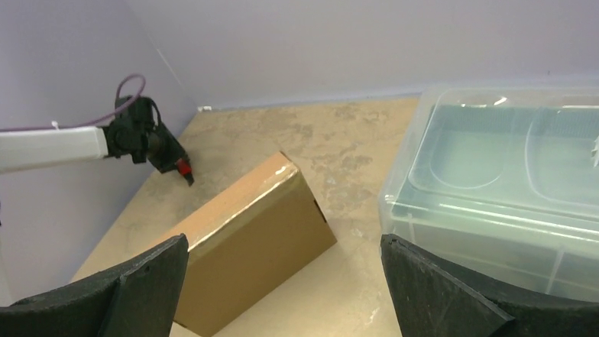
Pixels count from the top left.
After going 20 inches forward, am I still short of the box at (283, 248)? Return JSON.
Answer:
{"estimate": false}
